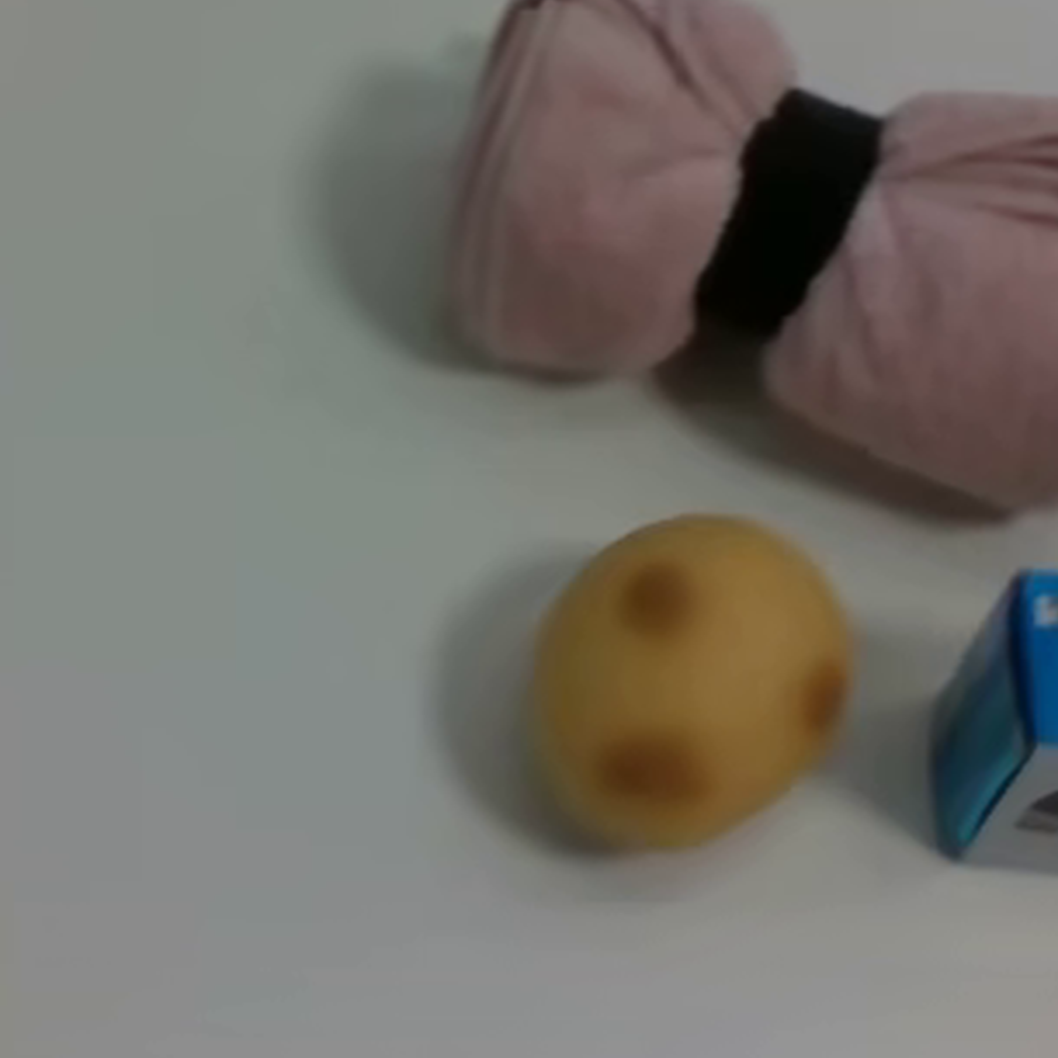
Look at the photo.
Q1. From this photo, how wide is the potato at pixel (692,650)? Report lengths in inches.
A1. around 2.8 in

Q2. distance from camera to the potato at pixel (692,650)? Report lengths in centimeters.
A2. around 41.9 cm

